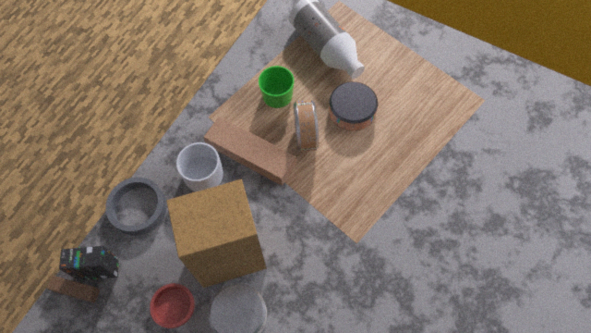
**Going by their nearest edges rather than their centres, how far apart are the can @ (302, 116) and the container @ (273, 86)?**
27 mm

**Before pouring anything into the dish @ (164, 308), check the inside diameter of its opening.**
57 mm

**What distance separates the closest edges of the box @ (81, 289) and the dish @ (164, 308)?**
88 mm

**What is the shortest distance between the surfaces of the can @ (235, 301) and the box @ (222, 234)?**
14 mm

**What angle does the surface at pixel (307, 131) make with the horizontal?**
42°

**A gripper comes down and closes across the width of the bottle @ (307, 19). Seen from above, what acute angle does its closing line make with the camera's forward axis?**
55°

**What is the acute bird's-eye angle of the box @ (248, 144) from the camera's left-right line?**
30°

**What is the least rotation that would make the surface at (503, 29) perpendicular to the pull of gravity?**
90°

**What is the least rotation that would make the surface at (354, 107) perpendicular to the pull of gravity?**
0°

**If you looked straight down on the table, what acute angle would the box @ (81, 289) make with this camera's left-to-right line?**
15°

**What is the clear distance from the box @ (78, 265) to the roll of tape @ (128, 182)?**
41 mm

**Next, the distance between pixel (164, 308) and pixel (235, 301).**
116 mm

